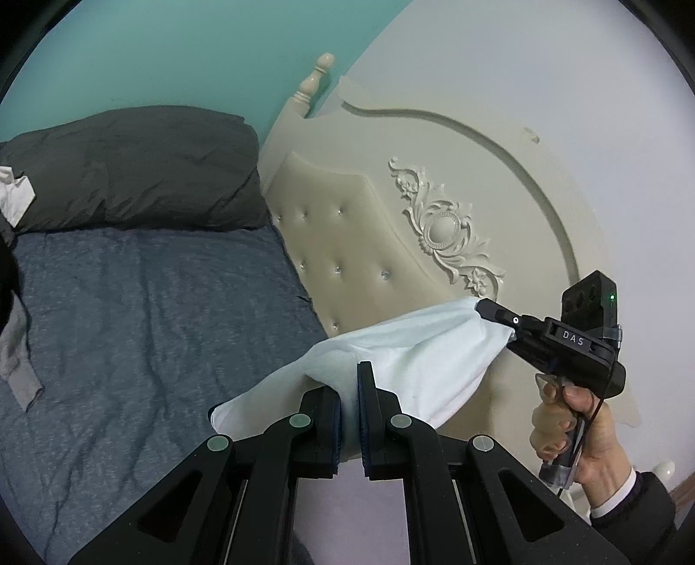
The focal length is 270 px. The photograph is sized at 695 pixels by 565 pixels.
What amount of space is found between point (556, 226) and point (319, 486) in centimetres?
55.7

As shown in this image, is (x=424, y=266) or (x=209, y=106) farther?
(x=209, y=106)

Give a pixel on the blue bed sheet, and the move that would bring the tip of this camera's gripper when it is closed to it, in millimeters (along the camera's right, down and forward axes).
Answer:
[152,313], offset (-422, 1, 329)

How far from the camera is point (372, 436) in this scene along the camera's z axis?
0.232 feet

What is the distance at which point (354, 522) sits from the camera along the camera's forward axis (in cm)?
31.6

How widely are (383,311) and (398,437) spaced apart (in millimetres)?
499

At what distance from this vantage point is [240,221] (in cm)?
69.3

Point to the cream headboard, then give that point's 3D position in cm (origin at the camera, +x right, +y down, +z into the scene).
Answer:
(348,244), at (-0.5, -12.2, 61.5)

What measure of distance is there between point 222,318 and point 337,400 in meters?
0.550

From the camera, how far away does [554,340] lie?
0.148 m

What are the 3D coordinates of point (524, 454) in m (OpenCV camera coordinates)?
(0.337, 0.304, 0.370)

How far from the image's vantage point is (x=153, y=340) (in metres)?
0.431

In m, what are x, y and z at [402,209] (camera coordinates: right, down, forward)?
(0.108, -0.178, 0.523)

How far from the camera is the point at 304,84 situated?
2.277 feet

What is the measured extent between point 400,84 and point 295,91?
41.8 centimetres

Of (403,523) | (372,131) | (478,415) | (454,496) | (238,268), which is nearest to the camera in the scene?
(454,496)

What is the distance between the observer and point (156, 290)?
49.2 cm

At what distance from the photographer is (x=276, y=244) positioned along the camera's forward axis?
30.37 inches

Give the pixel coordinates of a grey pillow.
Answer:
(130,170)

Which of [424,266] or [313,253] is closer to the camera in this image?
[424,266]

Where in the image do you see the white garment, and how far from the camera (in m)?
[417, 361], 0.130 m
